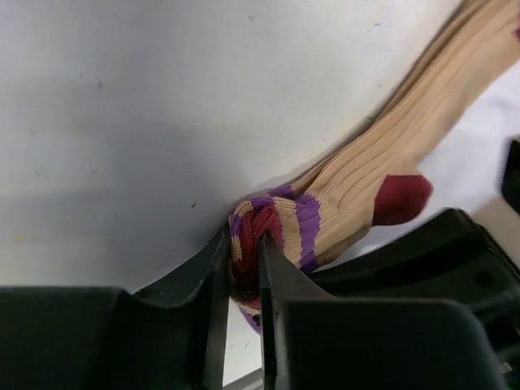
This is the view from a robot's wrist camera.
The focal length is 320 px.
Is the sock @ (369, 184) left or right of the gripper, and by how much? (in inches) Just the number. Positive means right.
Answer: 2.8
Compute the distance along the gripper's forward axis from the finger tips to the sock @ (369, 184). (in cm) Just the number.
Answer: 4.4
